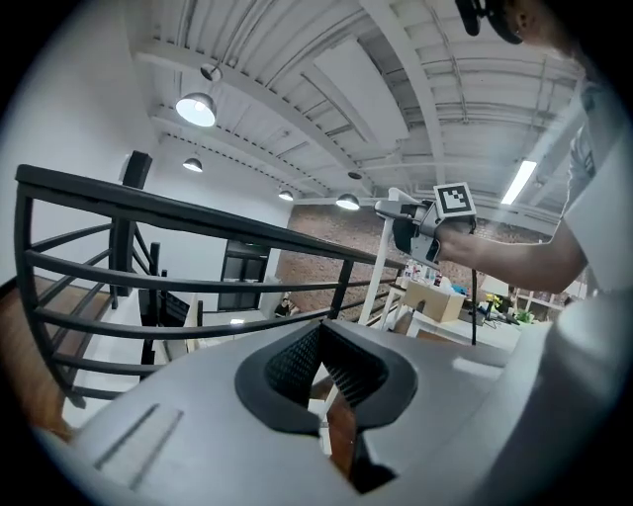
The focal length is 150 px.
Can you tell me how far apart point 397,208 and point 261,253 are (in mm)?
6628

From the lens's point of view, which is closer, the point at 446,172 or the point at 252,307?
the point at 446,172

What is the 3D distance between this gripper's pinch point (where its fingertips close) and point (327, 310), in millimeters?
852

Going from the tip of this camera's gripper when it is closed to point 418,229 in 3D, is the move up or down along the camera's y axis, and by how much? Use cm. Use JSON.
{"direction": "up", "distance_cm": 8.8}

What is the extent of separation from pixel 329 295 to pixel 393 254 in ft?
7.669

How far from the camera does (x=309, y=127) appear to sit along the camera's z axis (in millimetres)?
2216

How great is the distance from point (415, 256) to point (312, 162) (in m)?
4.289

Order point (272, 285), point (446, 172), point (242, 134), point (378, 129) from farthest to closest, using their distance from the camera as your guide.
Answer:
point (242, 134), point (446, 172), point (378, 129), point (272, 285)

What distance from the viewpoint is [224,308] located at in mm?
5499

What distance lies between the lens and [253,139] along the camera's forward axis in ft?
10.273

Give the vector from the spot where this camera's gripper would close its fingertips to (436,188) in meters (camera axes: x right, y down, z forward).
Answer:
(0.209, -0.160, 0.107)

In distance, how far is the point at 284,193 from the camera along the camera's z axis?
15.800 feet

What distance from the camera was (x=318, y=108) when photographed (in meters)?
1.868

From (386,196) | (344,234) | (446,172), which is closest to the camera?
(446,172)

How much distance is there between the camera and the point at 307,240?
0.615 m

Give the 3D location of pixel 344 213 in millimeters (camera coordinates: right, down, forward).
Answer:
(921, -1099, 4816)

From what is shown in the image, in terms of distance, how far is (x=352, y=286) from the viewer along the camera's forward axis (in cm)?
101.5

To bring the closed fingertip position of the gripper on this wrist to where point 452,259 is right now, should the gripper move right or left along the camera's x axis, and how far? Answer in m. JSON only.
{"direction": "right", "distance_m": 0.240}

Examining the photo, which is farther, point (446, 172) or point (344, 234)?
point (344, 234)

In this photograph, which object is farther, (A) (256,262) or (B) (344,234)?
(A) (256,262)

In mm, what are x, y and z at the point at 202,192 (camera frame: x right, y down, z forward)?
(-3773, -1814, 4054)

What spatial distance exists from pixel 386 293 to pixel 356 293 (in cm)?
254.7

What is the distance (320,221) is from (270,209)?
7.292ft

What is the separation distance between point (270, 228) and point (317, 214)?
17.439 feet

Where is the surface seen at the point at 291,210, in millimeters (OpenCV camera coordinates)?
(-1168, -1660, 6677)

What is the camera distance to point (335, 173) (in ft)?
13.396

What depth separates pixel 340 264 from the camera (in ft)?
15.092
